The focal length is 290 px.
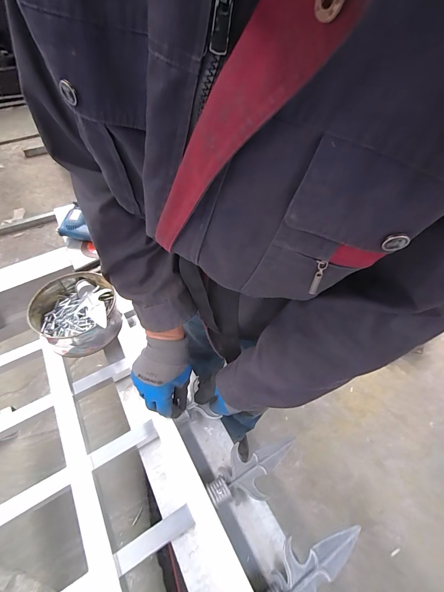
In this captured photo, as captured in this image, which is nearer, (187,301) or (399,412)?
(187,301)

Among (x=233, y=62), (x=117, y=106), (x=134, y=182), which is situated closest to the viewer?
(x=233, y=62)

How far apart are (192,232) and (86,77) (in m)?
0.12

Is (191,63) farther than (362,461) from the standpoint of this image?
No

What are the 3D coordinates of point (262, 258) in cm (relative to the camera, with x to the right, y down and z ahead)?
(3.0, -2.9, 21.9)

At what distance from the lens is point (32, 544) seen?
35.27 inches

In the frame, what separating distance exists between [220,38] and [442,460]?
1.39 meters

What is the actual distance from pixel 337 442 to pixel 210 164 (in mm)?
1199

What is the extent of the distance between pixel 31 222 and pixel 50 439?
156.8 cm

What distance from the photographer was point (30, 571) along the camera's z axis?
0.86m

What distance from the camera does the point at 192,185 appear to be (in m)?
0.19

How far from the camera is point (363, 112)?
0.489 ft

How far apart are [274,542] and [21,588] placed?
0.93 m

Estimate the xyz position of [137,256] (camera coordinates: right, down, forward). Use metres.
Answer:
(-0.117, -0.056, 0.387)

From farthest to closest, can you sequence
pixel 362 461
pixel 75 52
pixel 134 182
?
pixel 362 461
pixel 134 182
pixel 75 52

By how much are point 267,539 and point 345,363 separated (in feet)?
0.95

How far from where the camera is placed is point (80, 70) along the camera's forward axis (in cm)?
18.0

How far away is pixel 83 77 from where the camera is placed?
18.3 centimetres

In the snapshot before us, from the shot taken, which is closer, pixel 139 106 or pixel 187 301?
pixel 139 106

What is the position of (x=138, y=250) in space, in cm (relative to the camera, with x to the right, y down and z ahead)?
(-11.4, -6.3, 38.1)

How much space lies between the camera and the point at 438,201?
16.2 centimetres

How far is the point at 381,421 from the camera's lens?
1.15 m

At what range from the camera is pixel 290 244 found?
0.667 feet
